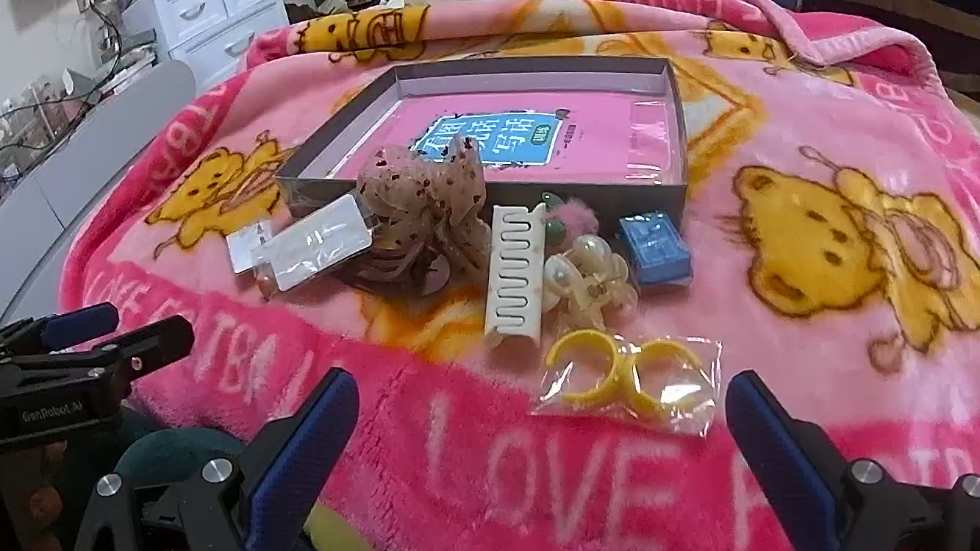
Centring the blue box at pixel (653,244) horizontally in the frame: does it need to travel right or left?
left
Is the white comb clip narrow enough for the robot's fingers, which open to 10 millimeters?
No.
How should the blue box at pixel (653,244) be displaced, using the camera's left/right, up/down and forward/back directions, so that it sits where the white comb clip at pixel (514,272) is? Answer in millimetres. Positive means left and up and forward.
73, -14, -14
